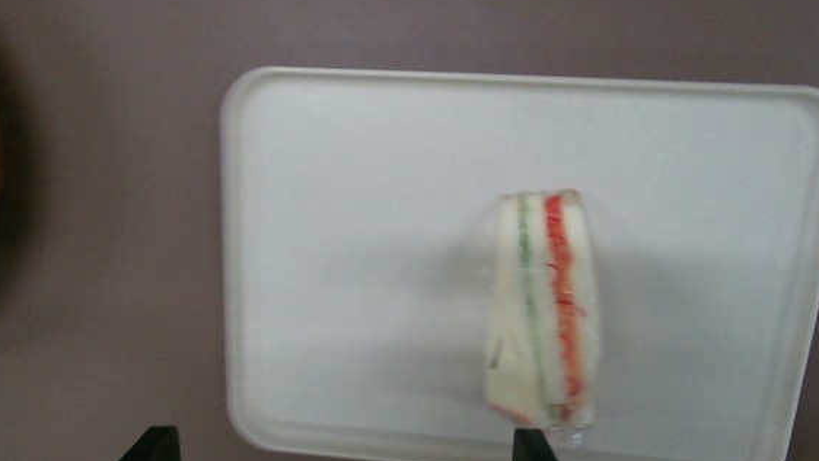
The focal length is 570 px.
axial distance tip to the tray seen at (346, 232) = 22.6 centimetres.
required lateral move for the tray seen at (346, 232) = Left.
